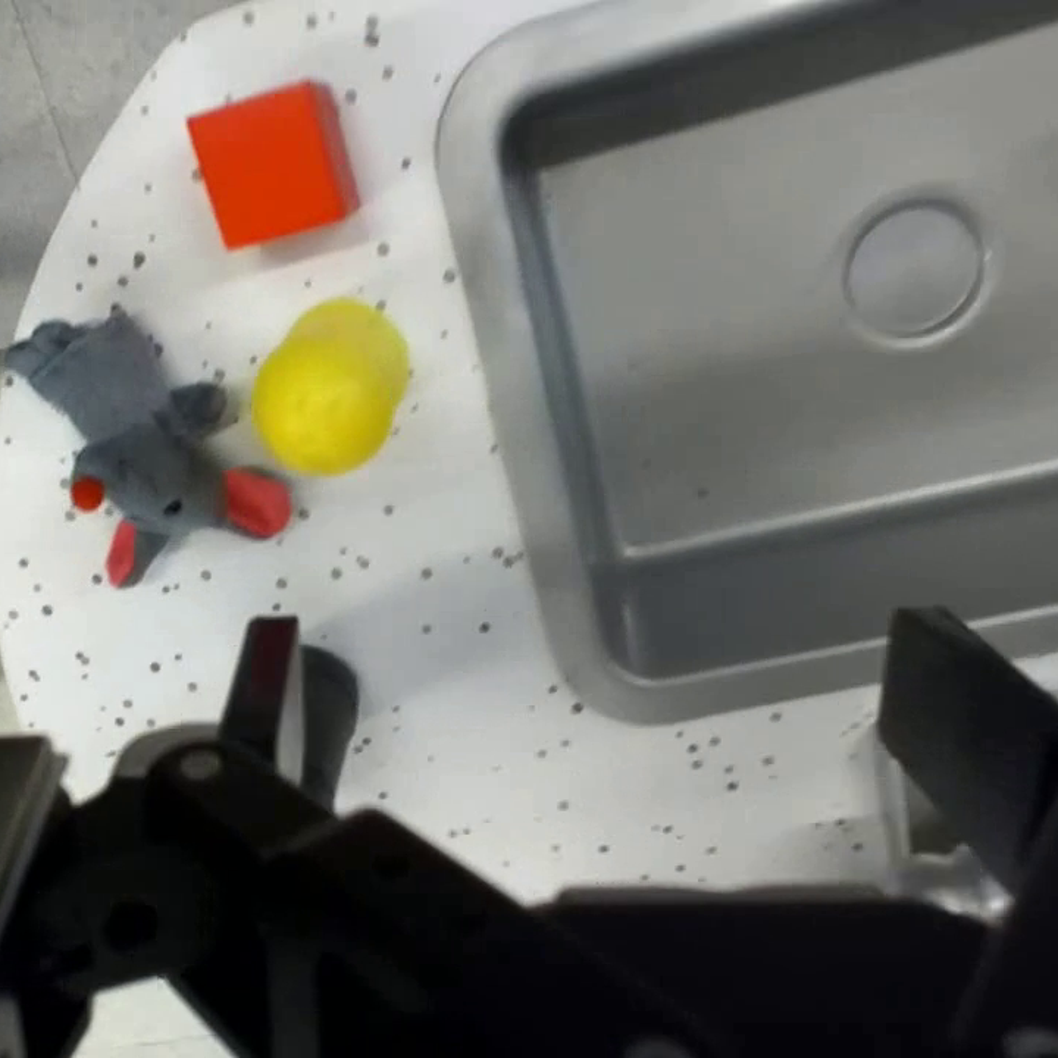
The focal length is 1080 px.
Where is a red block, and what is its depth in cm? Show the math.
Position in the image: (269, 141)
Edge pixels: (204, 185), (342, 144)
Apparent span = √((342 − 204)² + (185 − 144)²) = 144 px
True span ≈ 3.2 cm
Distance from the camera = focal length × true span ÷ apparent span = 1080 × 3.2 ÷ 144 = 24.0 cm
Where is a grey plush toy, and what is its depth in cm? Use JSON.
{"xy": [144, 423], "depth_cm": 27.1}
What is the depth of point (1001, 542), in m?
0.327
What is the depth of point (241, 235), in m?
0.245
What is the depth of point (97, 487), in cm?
25.2
